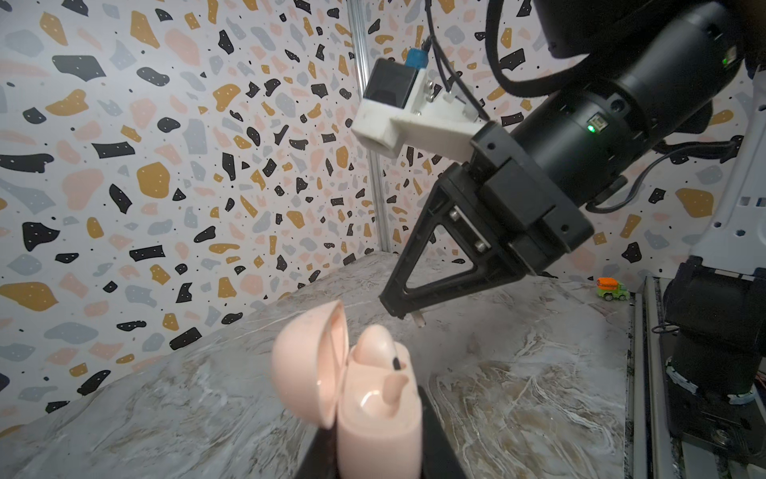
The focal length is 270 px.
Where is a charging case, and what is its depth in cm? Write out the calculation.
Position in the image: (331, 390)
Edges: (320, 426), (409, 355)
Size in pixels = sqrt((409 - 320)**2 + (426 - 355)**2) = 114 px
Physical size ~ 3.1 cm
Depth = focal length * physical size / size in pixels = 270 * 3.1 / 114 = 7.3 cm
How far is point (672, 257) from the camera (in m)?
0.55
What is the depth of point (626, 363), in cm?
38.6
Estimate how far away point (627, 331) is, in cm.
44.4
